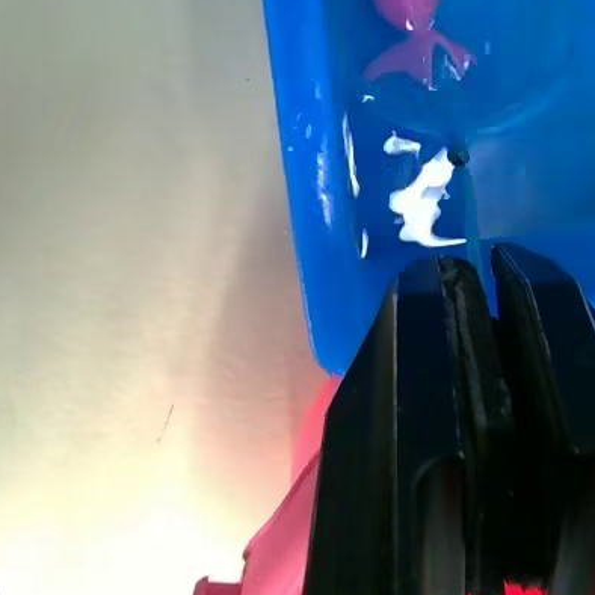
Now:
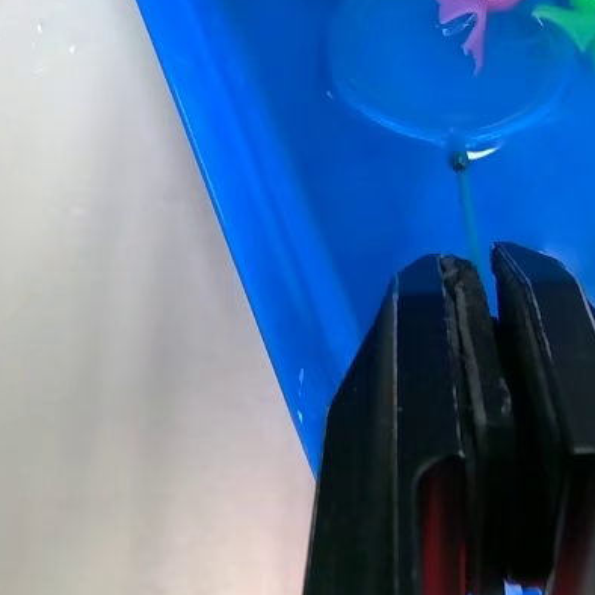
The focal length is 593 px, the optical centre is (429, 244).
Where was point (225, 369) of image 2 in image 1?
[207, 137]
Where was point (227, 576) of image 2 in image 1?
[176, 324]
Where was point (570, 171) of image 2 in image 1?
[587, 41]
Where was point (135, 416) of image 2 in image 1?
[106, 159]
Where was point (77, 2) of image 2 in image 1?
out of view
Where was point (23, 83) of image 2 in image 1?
out of view
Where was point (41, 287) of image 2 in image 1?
out of view
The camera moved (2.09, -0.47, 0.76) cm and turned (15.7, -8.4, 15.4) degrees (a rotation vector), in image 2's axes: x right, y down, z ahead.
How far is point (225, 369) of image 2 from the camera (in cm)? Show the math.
In image 1: (207, 137)
Lens distortion: small
Corrected for the turn = (207, 137) rotated by (-15.7, 8.4, -15.4) degrees = (303, 349)
Disparity in x = 303 − 225 = 78 px
Pixels from centre = 303 − 429 = -126 px
Depth = (focal length × move right − pixels from centre × move ahead) ÷ disparity = (593 × 2.09 − (-126) × 0.76) ÷ 78 = (1239.37 − (-95.76)) ÷ 78 = 1335.13 ÷ 78 = 17.1 cm
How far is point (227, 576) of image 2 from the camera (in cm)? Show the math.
In image 1: (176, 324)
Lens distortion: small
Corrected for the turn = (176, 324) rotated by (-15.7, 8.4, -15.4) degrees = (308, 548)
Disparity in x = 308 − 227 = 81 px
Pixels from centre = 308 − 429 = -121 px
Depth = (focal length × move right − pixels from centre × move ahead) ÷ disparity = (593 × 2.09 − (-121) × 0.76) ÷ 81 = (1239.37 − (-91.96)) ÷ 81 = 1331.33 ÷ 81 = 16.4 cm
